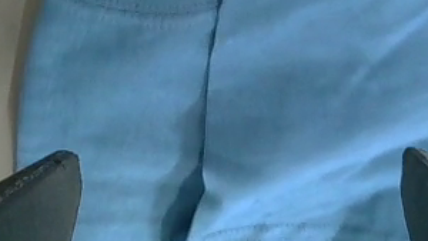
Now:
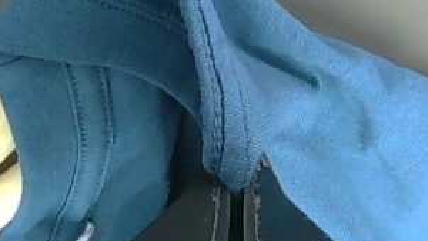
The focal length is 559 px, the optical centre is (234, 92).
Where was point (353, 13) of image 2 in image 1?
out of view
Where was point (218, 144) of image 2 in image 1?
moved
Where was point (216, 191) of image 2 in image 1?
on the gripper
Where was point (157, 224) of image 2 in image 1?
on the gripper
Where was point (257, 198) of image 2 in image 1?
on the gripper
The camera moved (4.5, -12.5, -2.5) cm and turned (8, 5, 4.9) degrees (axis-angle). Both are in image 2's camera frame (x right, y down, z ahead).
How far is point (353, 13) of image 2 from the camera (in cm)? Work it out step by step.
Match in image 1: out of view, so can't triangulate
Estimated depth ≈ 19.1 cm
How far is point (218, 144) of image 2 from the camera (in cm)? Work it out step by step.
Match in image 1: it moved, so can't triangulate
Estimated depth ≈ 12.1 cm
